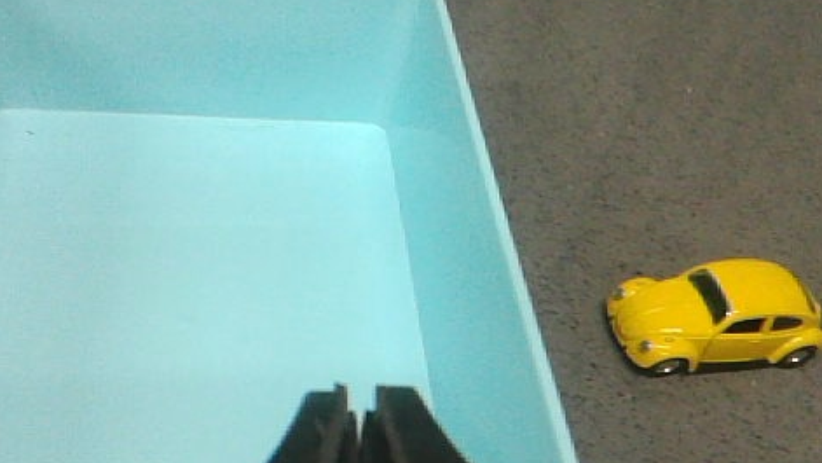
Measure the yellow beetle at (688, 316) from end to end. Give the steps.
Physical size ≈ 9.7 cm
Endpoints: (610, 322), (821, 308)
Apparent size = √((821 - 610)² + (322 - 308)²) = 211 px
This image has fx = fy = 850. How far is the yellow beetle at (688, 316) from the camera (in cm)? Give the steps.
Distance = focal length × physical size / apparent size = 850 × 9.7 / 211 = 39.1 cm
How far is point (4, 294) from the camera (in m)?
0.378
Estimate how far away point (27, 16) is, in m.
0.423
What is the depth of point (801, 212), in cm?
49.5
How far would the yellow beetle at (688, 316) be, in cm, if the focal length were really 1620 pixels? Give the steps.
Distance = focal length × physical size / apparent size = 1620 × 9.7 / 211 = 74.5 cm
